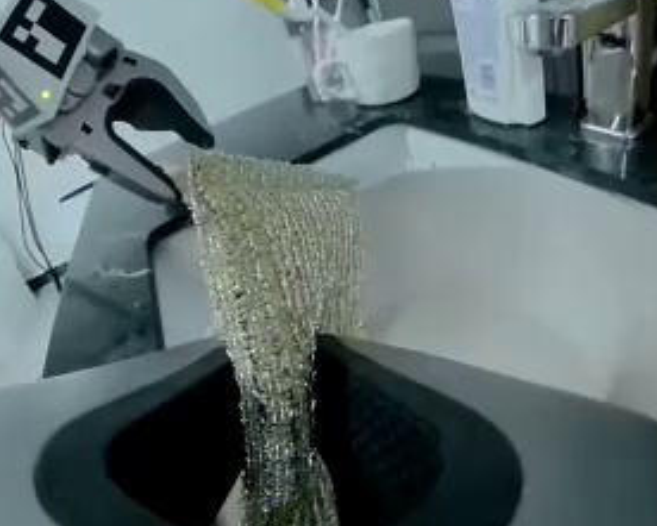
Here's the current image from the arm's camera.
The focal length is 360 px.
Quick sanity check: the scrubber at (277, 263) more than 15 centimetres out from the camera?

No

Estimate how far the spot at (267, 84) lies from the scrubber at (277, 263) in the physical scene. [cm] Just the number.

222.4

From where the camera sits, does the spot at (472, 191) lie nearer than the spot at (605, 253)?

No

